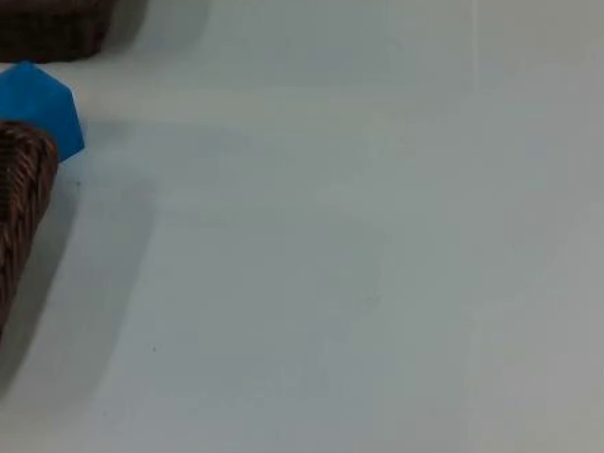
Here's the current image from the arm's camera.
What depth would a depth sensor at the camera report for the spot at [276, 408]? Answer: About 44.0 cm from the camera.
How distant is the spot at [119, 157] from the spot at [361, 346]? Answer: My estimate is 22.8 cm.
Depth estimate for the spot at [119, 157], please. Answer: It's 58.1 cm away.
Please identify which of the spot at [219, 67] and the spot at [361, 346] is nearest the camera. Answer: That would be the spot at [361, 346].
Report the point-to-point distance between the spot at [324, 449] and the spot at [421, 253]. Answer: My estimate is 15.1 cm.
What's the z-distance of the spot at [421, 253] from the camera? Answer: The depth is 51.9 cm.
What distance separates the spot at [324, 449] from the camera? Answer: 42.3 cm, roughly.
